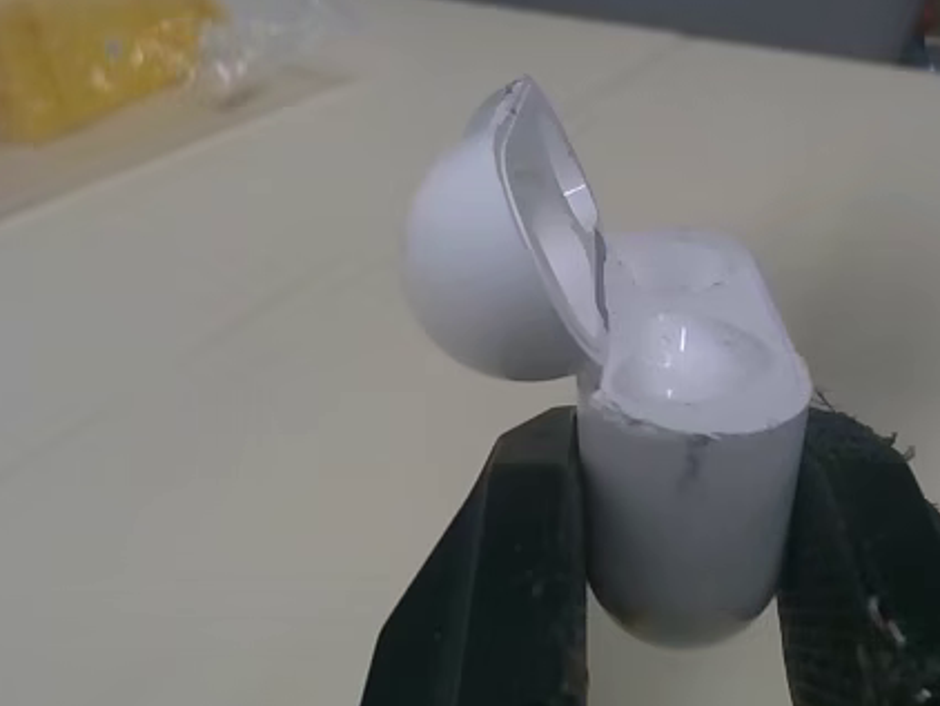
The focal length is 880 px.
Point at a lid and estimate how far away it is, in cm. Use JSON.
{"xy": [502, 232], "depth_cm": 7.5}
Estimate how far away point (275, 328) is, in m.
0.322
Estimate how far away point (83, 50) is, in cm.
49.4
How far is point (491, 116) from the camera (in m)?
0.080
